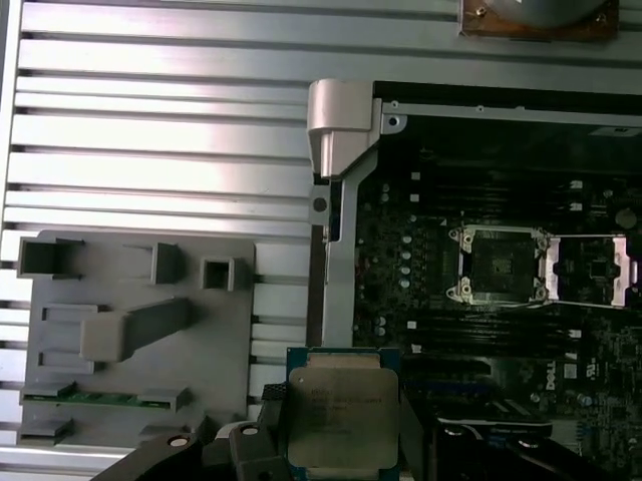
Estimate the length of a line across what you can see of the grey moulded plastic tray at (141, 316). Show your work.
Real size ≈ 21.7 cm
Opposite edges: (29, 337), (249, 343)
Size in the image = sqrt((249 - 29)^2 + (343 - 337)^2) = 220 px
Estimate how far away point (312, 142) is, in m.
0.251
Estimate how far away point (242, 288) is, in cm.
38.9
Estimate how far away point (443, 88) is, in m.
0.228
